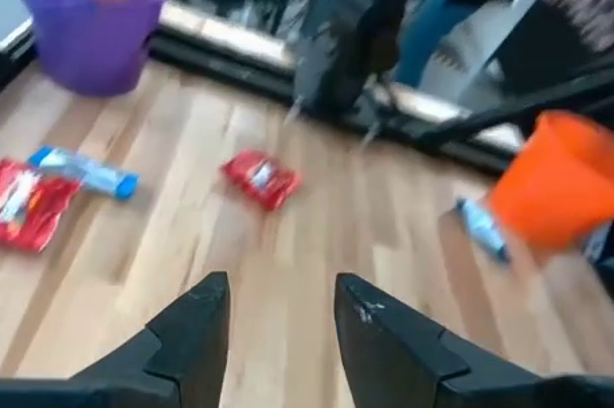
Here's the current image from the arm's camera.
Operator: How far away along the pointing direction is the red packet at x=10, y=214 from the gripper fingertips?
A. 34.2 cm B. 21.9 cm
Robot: B
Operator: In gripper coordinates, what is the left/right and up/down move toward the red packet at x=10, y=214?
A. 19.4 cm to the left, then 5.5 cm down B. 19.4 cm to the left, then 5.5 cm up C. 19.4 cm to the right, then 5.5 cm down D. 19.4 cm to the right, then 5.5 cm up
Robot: A
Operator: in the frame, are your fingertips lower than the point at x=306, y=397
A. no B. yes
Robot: A
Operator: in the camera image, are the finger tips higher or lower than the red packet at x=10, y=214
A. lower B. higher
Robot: A
